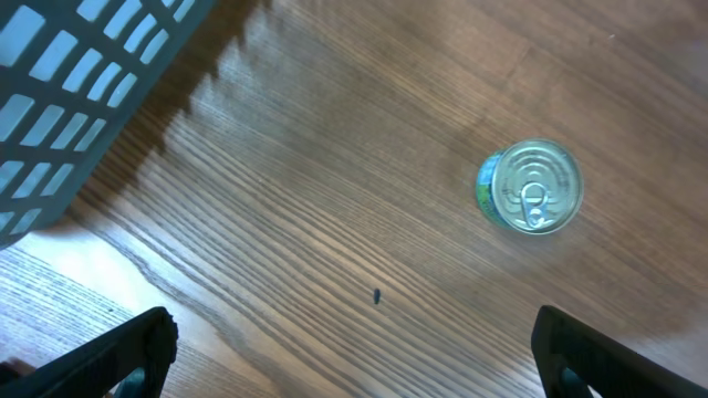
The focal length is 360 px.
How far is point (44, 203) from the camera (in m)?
0.237
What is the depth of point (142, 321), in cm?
8.3
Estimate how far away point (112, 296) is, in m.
0.286
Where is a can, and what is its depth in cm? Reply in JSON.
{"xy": [529, 178], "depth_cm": 28.1}
